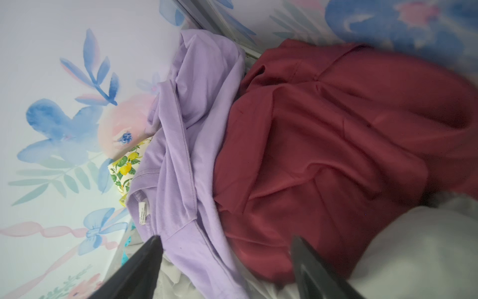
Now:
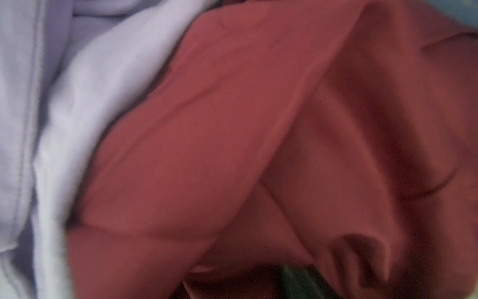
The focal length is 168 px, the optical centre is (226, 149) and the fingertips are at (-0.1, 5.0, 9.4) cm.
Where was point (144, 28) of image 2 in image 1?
[214, 121]
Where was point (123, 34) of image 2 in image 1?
[207, 126]
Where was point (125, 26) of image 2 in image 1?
[207, 122]
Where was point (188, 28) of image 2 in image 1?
[228, 114]
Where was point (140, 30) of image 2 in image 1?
[213, 122]
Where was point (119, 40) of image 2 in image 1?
[207, 130]
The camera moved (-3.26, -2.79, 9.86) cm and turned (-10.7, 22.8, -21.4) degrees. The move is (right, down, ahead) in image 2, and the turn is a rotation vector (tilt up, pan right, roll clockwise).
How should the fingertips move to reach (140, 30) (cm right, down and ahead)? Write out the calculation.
Match in image 1: (213, 122)
Lens distortion: small, but non-square pixels can throw off triangulation
Depth: about 7.7 cm
Right of the camera: about -3.9 cm
Down from the camera: about -5.1 cm
From the fingertips = (right, down, depth) - fingertips = (-3.9, -5.1, 7.7) - (-0.1, 5.0, 9.4) = (-3.8, -10.1, -1.7) cm
Would the fingertips close on that exact spot? no
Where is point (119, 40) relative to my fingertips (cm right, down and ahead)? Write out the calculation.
Match in image 1: (207, 130)
Lens distortion: small, but non-square pixels can throw off triangulation
Depth: about 7.6 cm
Right of the camera: about -4.9 cm
Down from the camera: about -4.6 cm
From the fingertips = (right, down, depth) - fingertips = (-4.9, -4.6, 7.6) - (-0.1, 5.0, 9.4) = (-4.8, -9.6, -1.8) cm
Would the fingertips close on that exact spot? no
